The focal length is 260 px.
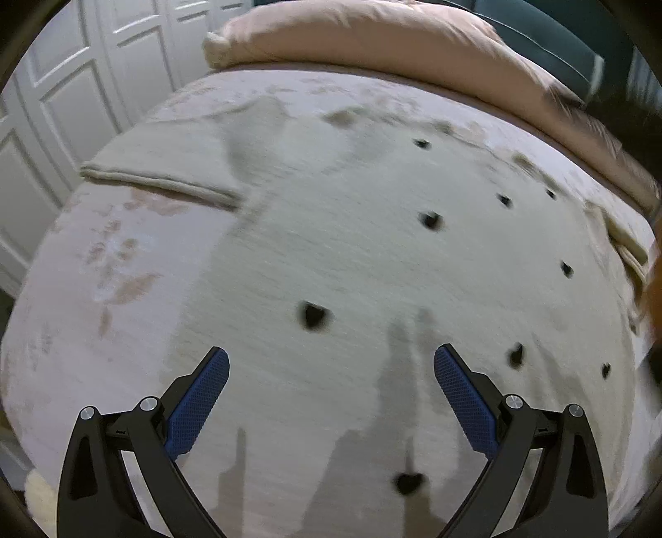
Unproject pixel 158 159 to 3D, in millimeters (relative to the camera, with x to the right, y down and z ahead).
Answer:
(-226, -154, 251)

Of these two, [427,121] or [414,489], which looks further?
[427,121]

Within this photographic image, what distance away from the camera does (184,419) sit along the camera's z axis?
0.213ft

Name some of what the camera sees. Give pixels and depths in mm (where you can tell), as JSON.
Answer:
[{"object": "white panelled doors", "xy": [83, 83]}, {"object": "bed", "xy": [103, 265]}, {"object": "garment", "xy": [331, 257], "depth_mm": 196}]

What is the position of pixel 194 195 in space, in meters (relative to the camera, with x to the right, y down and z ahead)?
(-0.143, -0.086, 0.228)

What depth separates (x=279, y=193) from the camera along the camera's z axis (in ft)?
0.73

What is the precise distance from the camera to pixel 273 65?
0.46m

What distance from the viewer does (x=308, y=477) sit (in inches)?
4.79

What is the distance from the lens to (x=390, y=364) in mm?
160

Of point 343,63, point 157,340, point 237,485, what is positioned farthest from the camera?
point 343,63

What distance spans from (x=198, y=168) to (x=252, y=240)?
135 mm

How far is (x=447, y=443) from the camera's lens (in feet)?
0.44

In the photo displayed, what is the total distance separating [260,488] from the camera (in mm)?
115

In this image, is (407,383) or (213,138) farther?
(213,138)

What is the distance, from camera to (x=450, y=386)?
9.1cm

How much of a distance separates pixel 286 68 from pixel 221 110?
0.26 meters

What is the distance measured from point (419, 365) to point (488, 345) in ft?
0.21

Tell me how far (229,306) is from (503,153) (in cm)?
44.4
